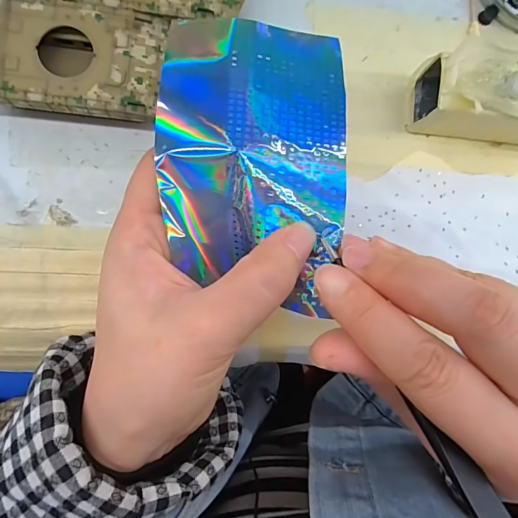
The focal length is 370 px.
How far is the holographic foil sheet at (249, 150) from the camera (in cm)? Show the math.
Opposite edges: (283, 28), (283, 308)
Physical size ≈ 11.4 cm
Apparent size = 308 - 28 = 280 px
Depth = focal length * physical size / apparent size = 370 * 11.4 / 280 = 15.1 cm
